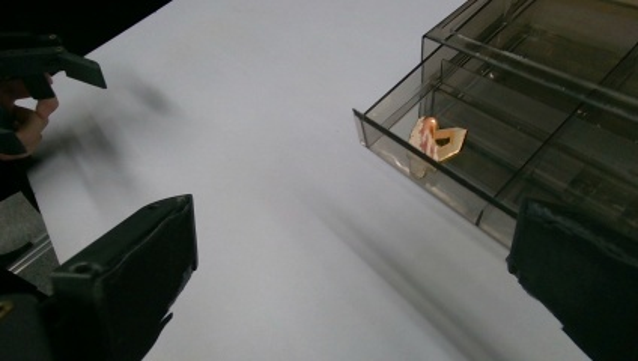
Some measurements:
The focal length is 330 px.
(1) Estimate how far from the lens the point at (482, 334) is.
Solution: Looks like 19.0 cm.
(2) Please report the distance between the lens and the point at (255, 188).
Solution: The depth is 28.5 cm.
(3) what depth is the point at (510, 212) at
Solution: It's 12.7 cm away.
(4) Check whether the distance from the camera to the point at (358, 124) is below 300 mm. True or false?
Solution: true
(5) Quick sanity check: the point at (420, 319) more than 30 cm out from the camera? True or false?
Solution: false
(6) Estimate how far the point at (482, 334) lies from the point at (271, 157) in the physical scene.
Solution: Best guess: 20.9 cm.
